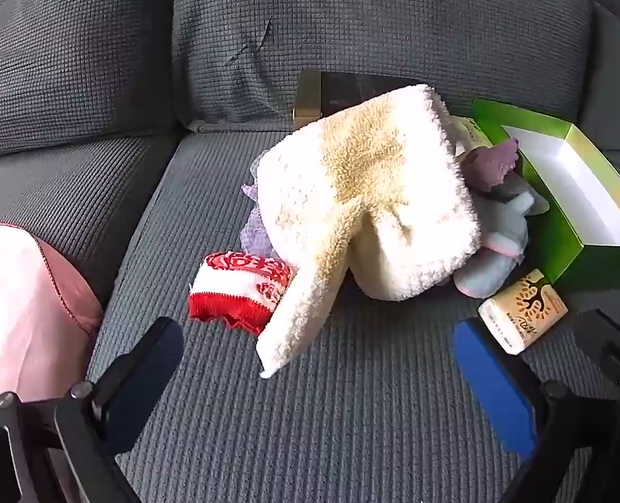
Question: Give me the depth of the spot at pixel [282, 205]. Tell me briefly.
Answer: Depth: 24.5 centimeters.

Question: The spot at pixel [309, 38] vs the spot at pixel [477, 280], which is nearer the lens? Tell me briefly.
Answer: The spot at pixel [477, 280] is in front.

Question: Tell me if the spot at pixel [359, 157] is beyond 8.8 centimeters from the camera. Write 1 for yes and 0 for no.
Answer: 1

Question: Find the distance between the spot at pixel [524, 281] and the camera. Tell me briefly.
Answer: The depth is 24.5 centimeters.

Question: Could you estimate how far the spot at pixel [312, 224] is from the camera? Tell me briefly.
Answer: About 23.9 centimeters from the camera.

Question: Estimate the true distance between the spot at pixel [309, 38] and the spot at pixel [477, 280]. Tell me briefly.
Answer: Best guess: 34.1 centimeters.

Question: How far is the spot at pixel [412, 356] from where the picture was taken? Tell me briefly.
Answer: It's about 24.9 centimeters away.

